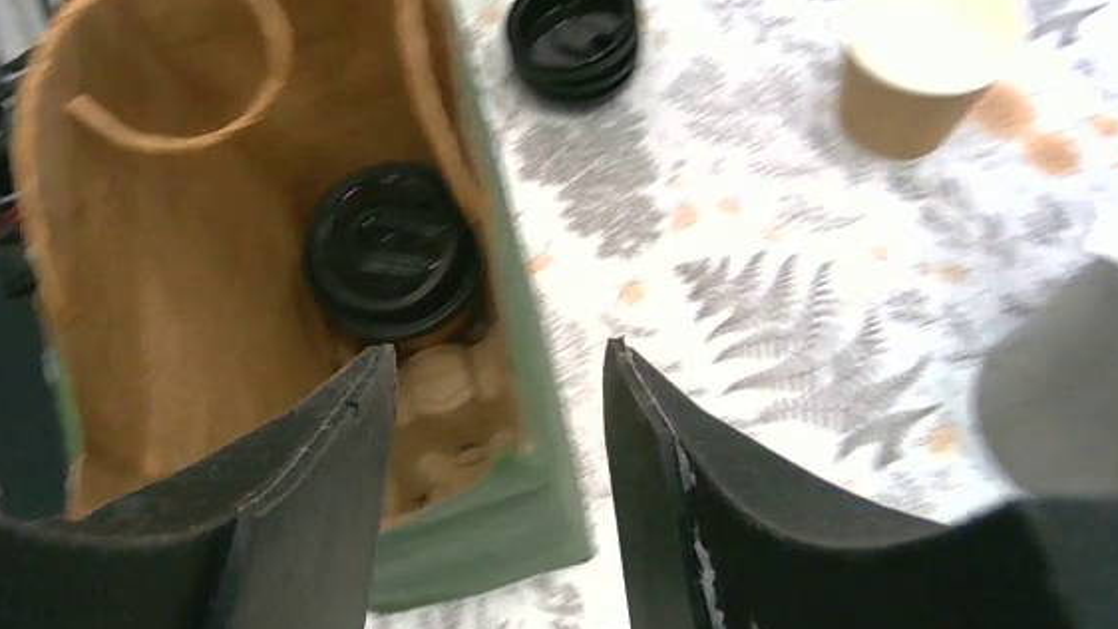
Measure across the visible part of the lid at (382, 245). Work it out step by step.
Actual size ≈ 8.2 cm
Edges: (344, 179), (431, 329)
Size in pixels = √((431 - 344)² + (329 - 179)²) = 173 px
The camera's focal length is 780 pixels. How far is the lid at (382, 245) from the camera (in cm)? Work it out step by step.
Depth = focal length · actual size / size in pixels = 780 · 8.2 / 173 = 37.0 cm
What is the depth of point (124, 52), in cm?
26.7
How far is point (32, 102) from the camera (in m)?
0.218
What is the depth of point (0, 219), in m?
0.571
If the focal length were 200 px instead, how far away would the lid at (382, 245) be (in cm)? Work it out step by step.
Depth = focal length · actual size / size in pixels = 200 · 8.2 / 173 = 9.5 cm
